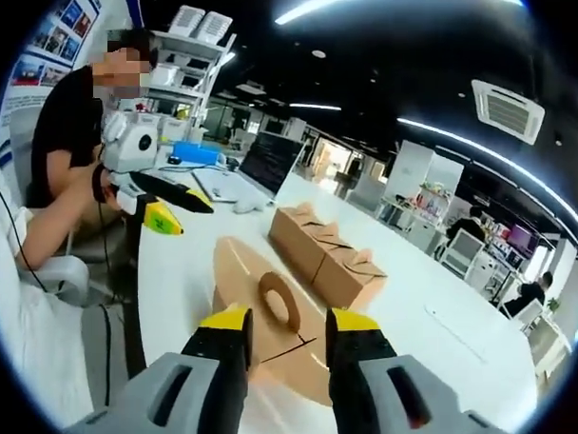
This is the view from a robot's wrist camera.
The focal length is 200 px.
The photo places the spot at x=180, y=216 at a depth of 44 centimeters.
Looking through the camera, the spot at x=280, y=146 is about 79 centimeters away.
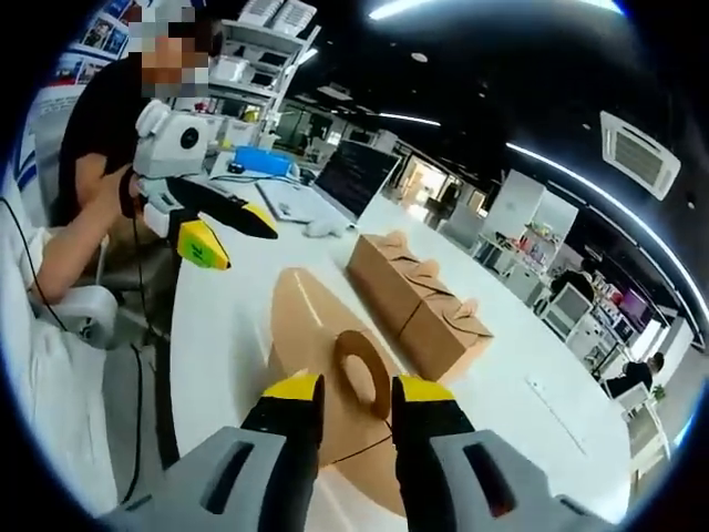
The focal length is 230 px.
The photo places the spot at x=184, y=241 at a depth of 14 centimeters.
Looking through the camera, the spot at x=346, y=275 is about 46 centimeters away.
